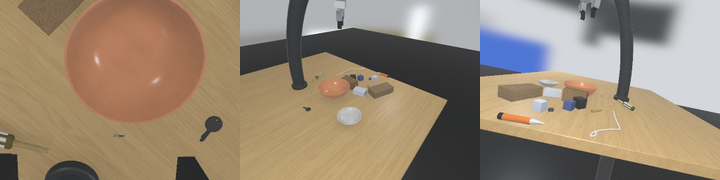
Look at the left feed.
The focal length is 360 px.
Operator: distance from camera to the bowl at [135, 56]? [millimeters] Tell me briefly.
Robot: Estimated at 501 mm.
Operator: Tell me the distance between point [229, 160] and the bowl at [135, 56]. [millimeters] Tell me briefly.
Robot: 229 mm or so.
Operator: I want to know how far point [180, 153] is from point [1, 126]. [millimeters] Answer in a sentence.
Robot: They're about 277 mm apart.
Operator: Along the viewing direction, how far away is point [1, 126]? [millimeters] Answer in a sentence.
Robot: The depth is 546 mm.
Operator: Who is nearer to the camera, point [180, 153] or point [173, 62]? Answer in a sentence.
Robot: Point [173, 62] is nearer.
